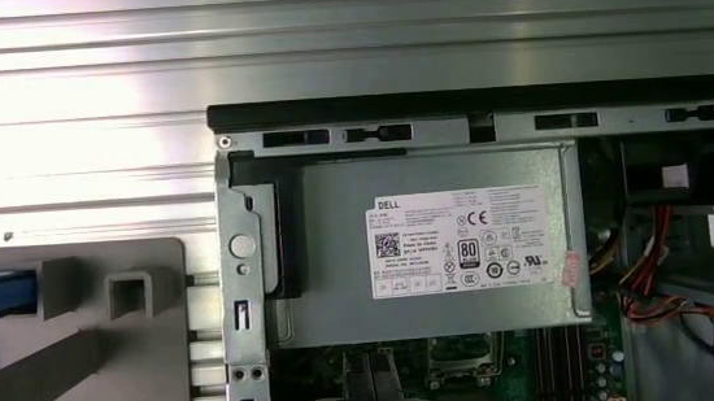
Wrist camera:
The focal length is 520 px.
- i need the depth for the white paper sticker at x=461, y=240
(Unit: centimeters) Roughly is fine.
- Around 22 centimeters.
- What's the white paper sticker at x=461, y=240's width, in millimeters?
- It measures about 42 millimeters.
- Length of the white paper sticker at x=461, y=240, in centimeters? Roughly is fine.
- I'd guess 8 centimeters.
